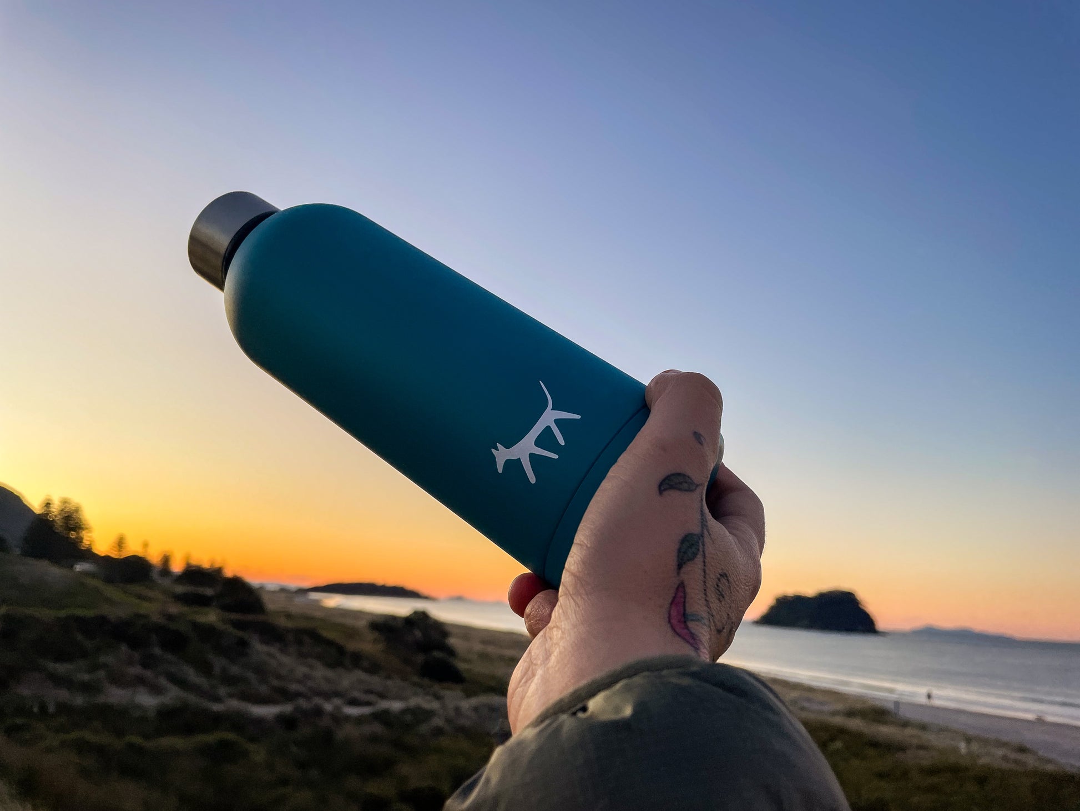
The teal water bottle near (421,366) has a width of 7.7 cm.
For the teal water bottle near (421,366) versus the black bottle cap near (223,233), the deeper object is the black bottle cap.
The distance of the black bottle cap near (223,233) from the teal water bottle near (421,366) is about 13.0 cm.
